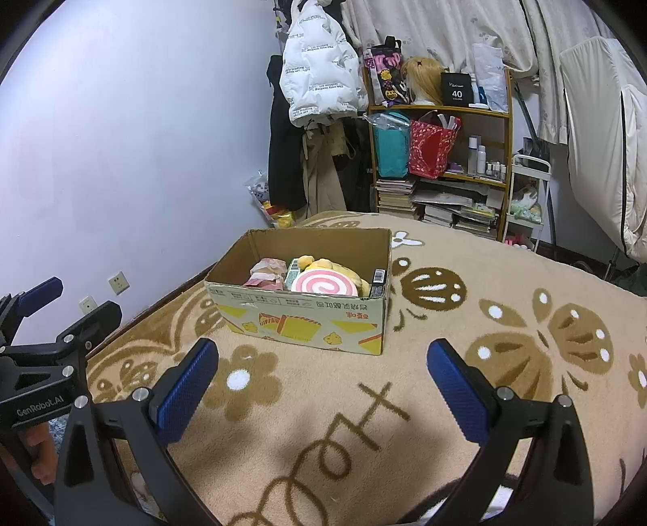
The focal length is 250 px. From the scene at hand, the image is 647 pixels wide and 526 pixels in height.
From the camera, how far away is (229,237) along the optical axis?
52.22 inches

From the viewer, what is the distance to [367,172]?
1.285 m

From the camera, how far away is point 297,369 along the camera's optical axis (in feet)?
1.025

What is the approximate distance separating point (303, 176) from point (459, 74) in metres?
0.929

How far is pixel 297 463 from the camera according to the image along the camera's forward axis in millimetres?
206

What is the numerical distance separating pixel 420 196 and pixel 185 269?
1.263 m

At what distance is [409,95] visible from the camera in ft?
3.078

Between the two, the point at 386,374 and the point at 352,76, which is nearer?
the point at 386,374

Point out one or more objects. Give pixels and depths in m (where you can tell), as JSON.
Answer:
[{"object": "shelf", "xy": [474, 179], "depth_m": 0.919}, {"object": "open cardboard box", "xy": [307, 319], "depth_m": 0.299}, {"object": "beige patterned blanket", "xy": [323, 424], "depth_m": 0.244}, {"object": "pink swirl roll cushion", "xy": [323, 285], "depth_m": 0.292}, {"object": "yellow plush toy", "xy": [335, 266]}, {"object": "pink soft toy", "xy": [265, 273], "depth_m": 0.351}]

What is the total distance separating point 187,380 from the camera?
0.244 feet

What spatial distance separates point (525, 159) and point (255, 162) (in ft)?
4.490

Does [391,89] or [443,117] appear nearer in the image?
[443,117]

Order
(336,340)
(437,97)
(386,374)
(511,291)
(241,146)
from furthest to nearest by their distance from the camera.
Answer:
(241,146), (437,97), (511,291), (336,340), (386,374)

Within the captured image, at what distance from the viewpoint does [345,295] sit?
259 millimetres

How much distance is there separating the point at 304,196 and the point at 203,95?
78.1 cm

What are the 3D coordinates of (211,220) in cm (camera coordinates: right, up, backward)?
(-58.6, 25.4, -120.6)

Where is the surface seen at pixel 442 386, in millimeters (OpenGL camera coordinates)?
(49, -48, -86)

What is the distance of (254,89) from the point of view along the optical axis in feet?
3.618
